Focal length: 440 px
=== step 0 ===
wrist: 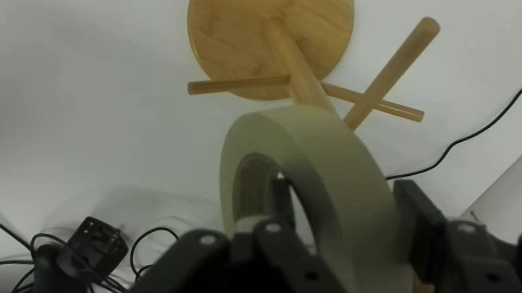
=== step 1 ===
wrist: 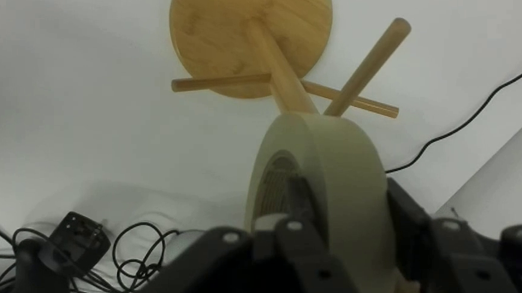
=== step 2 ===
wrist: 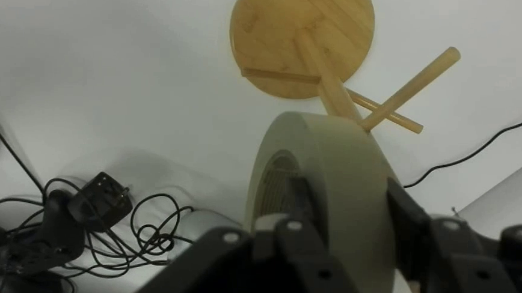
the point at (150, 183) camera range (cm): 60.4
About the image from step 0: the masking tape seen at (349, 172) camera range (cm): 15.7
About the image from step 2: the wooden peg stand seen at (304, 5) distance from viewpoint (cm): 47.6
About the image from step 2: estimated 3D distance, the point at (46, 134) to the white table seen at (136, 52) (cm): 16.1
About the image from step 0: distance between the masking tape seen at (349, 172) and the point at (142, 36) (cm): 32.5
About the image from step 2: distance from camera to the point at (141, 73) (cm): 51.1
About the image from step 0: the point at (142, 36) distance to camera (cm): 42.4
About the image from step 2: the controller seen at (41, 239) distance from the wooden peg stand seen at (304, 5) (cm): 44.3
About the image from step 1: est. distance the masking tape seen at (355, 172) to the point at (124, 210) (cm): 44.7
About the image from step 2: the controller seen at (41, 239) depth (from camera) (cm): 57.3
